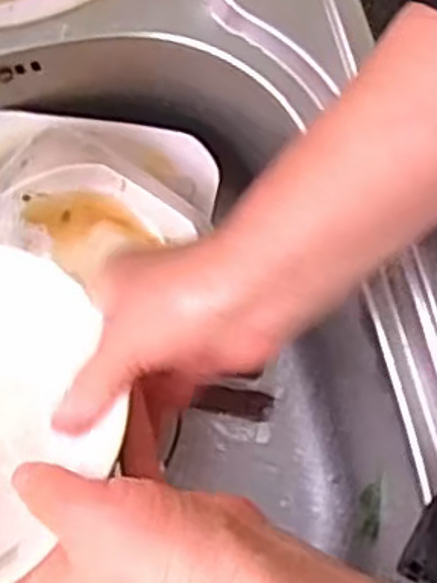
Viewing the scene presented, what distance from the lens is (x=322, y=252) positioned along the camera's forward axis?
0.35 metres

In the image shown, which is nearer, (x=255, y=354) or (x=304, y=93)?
(x=255, y=354)

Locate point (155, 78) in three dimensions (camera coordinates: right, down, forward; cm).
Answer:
(-3.7, -12.7, 52.9)

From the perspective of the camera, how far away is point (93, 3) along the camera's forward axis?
1.513 feet

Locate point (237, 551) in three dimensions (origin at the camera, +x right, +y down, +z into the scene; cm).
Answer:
(0.6, 8.9, 33.2)

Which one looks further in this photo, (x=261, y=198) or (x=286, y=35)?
(x=286, y=35)

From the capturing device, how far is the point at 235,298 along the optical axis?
36.4 centimetres

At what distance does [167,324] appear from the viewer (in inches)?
14.73

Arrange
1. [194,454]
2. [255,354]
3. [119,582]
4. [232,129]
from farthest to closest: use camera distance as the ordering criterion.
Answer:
[194,454], [232,129], [255,354], [119,582]

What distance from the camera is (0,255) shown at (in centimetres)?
45.6

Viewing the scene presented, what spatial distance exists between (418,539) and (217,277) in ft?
0.40

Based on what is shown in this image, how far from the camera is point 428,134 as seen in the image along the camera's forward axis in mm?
331

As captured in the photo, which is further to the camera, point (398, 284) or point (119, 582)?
point (398, 284)

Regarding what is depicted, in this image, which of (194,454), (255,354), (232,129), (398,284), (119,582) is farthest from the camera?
(194,454)

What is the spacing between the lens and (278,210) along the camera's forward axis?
353 millimetres

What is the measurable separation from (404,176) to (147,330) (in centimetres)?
12.1

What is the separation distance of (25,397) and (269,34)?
0.22 m

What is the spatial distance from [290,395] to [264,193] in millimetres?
268

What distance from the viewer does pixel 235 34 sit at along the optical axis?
0.46 m

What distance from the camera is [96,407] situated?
1.338 ft

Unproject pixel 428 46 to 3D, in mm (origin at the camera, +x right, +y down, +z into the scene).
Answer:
(77, -89, 325)

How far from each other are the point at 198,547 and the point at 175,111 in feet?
0.95
